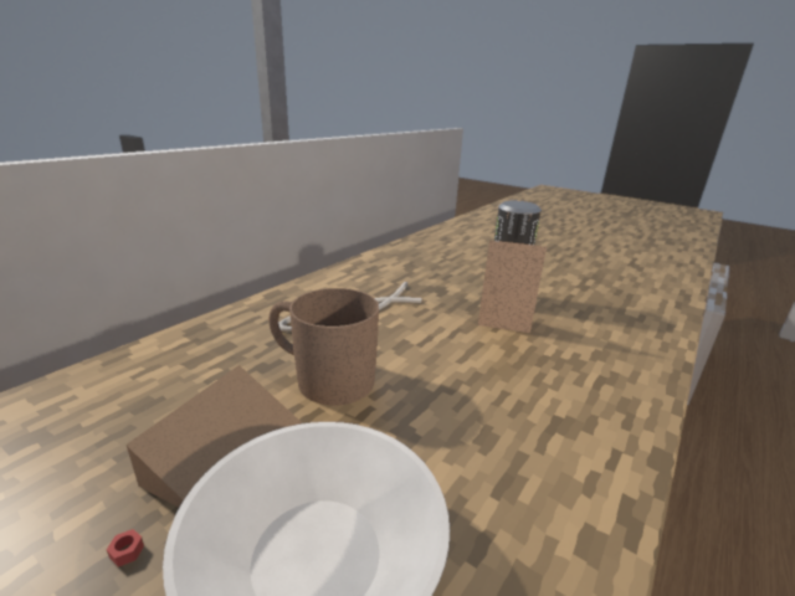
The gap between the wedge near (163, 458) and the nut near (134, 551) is 2.7 centimetres.
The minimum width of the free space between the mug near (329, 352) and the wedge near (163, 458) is 2.7 centimetres.
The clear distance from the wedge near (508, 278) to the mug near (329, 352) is 16.2 centimetres.
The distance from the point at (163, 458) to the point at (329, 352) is 13.9 centimetres.
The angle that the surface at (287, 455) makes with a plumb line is 44°.
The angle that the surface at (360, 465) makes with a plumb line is 45°.
